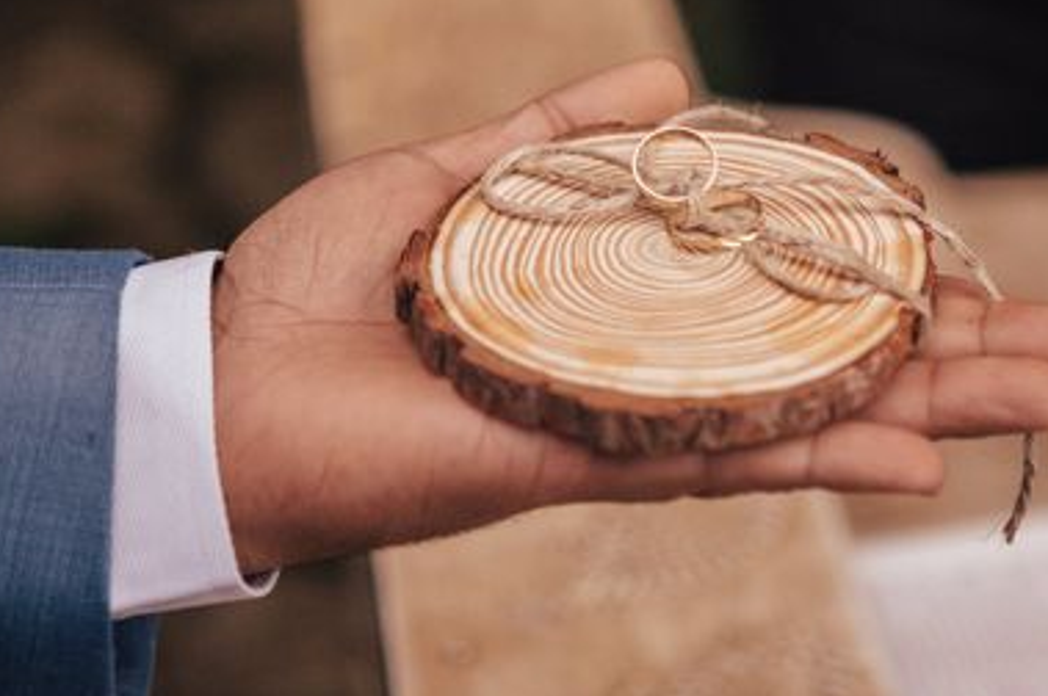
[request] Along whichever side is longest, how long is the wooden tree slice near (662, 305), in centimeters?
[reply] 11.5 cm
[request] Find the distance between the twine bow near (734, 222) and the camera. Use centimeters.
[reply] 61.0 cm
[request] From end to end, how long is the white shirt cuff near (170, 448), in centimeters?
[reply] 7.6 cm
